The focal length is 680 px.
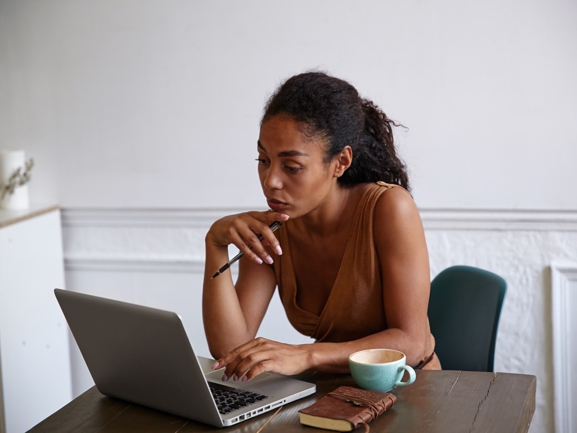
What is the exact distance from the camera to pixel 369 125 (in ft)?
5.79

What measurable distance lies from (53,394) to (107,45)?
57.9 inches

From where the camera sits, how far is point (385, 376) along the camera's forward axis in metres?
1.24

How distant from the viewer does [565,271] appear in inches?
97.5

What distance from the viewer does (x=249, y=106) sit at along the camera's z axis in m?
2.72

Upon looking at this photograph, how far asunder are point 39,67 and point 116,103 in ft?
1.26

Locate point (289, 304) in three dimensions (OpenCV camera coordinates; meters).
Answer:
(0.00, 0.23, 1.81)

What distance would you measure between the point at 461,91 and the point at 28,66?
181 cm

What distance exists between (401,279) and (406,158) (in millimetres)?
1089

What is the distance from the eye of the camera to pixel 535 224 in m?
2.49

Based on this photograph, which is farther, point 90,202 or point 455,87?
point 90,202

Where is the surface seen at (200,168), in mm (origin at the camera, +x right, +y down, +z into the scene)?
(-359, -198, 2801)

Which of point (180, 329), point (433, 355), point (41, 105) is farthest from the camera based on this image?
point (41, 105)

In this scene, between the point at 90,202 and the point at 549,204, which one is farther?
the point at 90,202

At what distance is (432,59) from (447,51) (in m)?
0.06

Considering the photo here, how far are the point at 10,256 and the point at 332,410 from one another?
1.87m

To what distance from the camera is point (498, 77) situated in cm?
246

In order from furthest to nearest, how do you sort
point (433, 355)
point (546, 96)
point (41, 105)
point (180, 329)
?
point (41, 105) > point (546, 96) > point (433, 355) > point (180, 329)

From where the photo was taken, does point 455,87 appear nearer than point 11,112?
Yes

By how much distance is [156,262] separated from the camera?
114 inches

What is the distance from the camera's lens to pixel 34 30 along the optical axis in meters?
2.90

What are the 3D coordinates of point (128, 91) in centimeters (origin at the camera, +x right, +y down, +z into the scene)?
(-66, -52, 284)

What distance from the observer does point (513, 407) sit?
1186 millimetres
